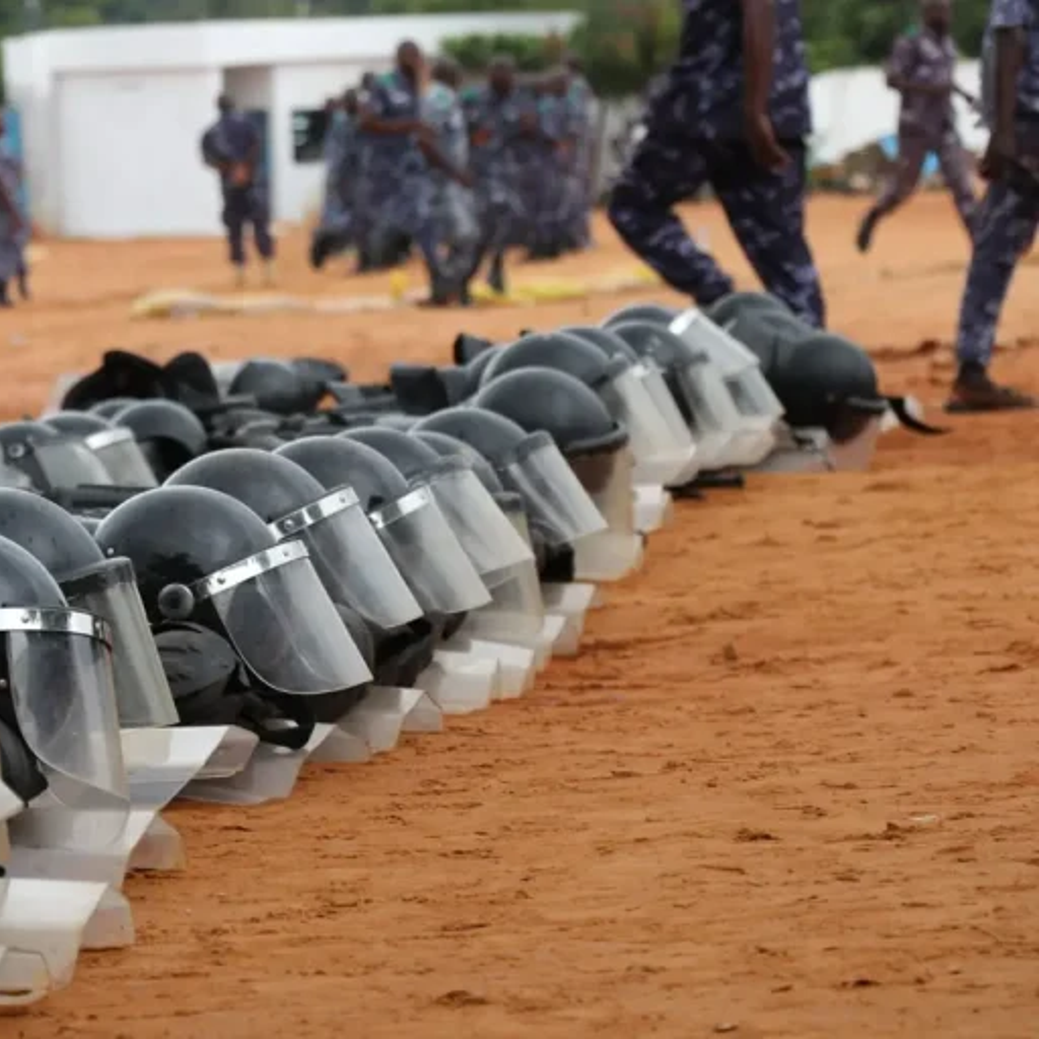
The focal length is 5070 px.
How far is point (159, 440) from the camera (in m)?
14.886
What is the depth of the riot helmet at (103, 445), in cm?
1395.1
